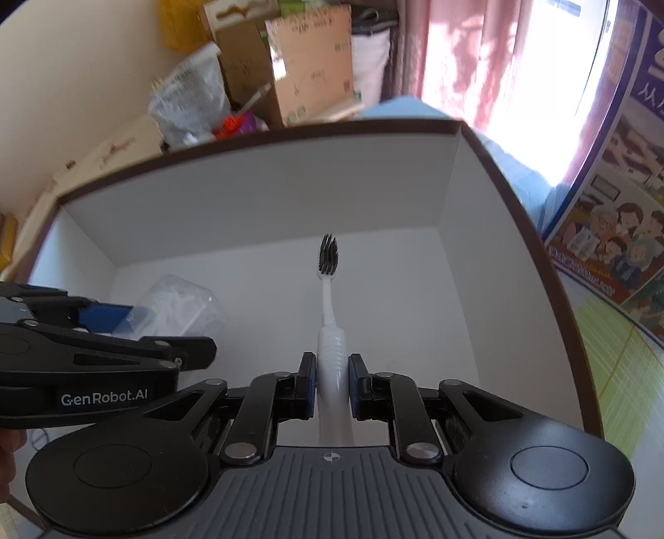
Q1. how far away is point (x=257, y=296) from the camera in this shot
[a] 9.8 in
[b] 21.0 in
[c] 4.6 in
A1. a

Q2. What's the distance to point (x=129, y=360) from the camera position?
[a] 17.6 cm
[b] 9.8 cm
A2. b

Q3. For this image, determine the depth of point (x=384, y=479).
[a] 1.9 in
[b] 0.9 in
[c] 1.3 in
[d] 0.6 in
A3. a

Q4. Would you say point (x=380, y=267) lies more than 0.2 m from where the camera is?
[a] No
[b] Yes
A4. b

